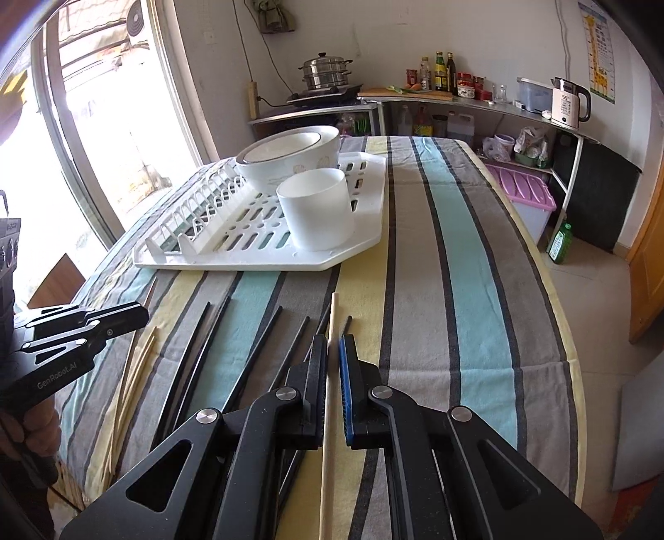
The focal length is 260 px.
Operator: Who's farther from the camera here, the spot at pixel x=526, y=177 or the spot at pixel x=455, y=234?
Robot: spot at pixel x=526, y=177
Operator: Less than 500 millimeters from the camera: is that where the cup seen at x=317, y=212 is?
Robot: Yep.
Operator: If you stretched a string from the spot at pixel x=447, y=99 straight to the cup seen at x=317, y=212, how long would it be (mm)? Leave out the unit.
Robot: 1030
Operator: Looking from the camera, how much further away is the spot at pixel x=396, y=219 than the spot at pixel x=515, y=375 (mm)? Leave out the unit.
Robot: 141
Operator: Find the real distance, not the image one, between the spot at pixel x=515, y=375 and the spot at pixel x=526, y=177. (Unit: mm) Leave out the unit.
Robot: 1429
